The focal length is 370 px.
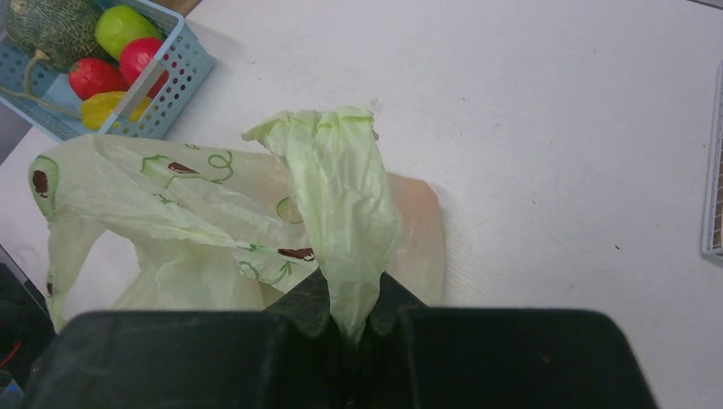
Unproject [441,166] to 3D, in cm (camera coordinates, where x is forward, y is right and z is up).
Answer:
(40.3, 9.0, 4.1)

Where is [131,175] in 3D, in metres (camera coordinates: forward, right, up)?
(0.242, -0.149, 0.019)

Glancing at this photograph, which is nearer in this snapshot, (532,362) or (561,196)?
(532,362)

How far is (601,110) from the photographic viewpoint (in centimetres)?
37.8

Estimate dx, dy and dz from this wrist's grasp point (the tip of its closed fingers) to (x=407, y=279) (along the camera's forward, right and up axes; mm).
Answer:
(212, 51, -55)

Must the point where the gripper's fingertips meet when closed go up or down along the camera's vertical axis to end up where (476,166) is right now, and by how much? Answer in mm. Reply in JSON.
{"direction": "up", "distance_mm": 58}

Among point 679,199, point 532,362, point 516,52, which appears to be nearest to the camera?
point 532,362

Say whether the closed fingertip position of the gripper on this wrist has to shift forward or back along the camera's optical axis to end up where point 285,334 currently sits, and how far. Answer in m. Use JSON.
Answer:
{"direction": "back", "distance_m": 0.116}

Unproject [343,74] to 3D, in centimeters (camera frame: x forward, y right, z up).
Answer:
(46.9, -2.0, 16.4)

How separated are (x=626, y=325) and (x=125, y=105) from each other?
56.8cm

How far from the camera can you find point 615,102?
37.6cm

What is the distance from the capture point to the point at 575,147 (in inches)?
14.71

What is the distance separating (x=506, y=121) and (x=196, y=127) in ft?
1.299

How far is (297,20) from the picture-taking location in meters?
0.515

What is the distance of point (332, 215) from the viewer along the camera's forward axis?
0.090 metres

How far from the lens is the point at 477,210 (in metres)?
0.380

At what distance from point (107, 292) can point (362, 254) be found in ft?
1.630

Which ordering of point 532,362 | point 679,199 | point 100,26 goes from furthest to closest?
1. point 100,26
2. point 679,199
3. point 532,362

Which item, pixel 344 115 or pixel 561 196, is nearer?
pixel 344 115

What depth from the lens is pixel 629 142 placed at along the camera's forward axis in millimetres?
362

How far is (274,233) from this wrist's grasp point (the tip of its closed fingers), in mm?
81

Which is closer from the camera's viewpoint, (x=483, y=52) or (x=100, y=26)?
(x=483, y=52)

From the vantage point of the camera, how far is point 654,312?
31.7 cm

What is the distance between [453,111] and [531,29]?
13.5 cm

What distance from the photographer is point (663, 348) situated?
1.013ft

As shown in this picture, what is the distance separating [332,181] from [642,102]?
41.6cm

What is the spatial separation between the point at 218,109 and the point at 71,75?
20.7 centimetres
